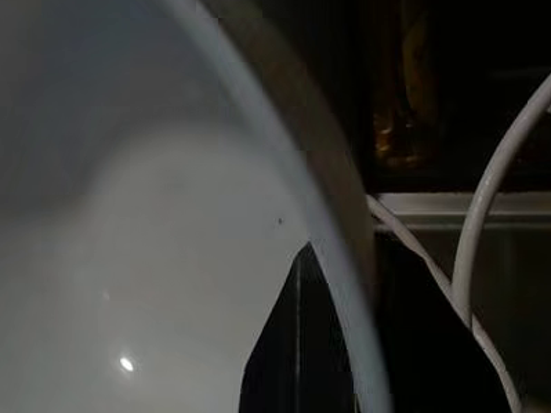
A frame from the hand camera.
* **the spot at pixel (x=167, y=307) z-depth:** 16cm
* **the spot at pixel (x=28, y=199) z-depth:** 16cm
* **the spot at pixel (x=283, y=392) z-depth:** 7cm
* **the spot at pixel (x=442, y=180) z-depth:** 43cm
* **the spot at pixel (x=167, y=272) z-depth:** 15cm
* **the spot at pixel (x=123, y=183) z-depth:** 15cm
